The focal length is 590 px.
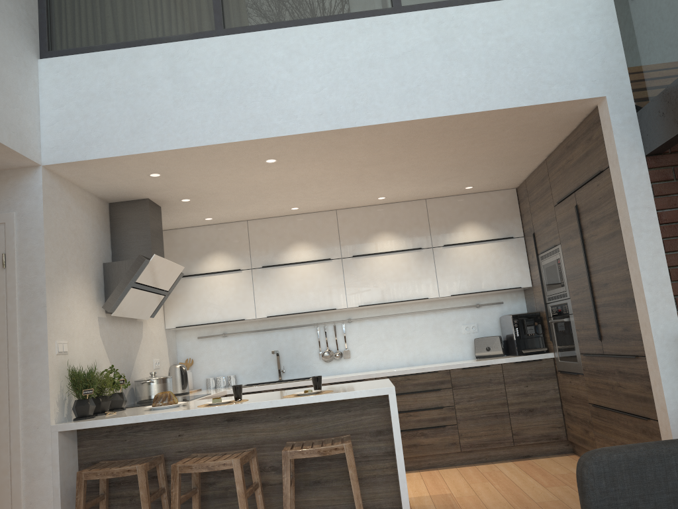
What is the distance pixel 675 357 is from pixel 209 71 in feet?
10.5

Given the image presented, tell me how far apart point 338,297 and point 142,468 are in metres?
2.66

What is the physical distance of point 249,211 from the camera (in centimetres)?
532

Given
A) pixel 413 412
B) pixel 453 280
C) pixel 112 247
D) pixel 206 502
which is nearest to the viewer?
pixel 206 502

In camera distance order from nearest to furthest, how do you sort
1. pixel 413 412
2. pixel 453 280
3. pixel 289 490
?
pixel 289 490 → pixel 413 412 → pixel 453 280

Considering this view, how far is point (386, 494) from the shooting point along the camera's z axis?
344cm

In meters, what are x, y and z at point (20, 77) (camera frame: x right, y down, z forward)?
(-1.89, -1.05, 3.48)

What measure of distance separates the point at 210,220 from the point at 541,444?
3.54m

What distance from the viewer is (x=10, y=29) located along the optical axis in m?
3.43

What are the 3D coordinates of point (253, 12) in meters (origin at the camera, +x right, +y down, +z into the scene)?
(-0.54, -1.55, 3.75)

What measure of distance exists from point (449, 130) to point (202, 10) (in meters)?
1.76

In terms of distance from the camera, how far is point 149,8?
3784 millimetres

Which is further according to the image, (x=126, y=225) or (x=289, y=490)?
(x=126, y=225)

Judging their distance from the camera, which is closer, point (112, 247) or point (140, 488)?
point (140, 488)

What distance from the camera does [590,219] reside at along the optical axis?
13.0 feet

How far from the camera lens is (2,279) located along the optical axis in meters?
3.50

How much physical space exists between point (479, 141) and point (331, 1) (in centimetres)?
136

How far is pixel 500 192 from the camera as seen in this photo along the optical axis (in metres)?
5.58

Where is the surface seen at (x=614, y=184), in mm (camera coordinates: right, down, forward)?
(1665, -423, 3554)

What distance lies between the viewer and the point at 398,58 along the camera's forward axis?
3613 millimetres

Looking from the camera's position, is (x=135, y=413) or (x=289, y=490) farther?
(x=135, y=413)

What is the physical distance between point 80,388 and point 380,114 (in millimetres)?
2435

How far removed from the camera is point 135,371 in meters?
4.68
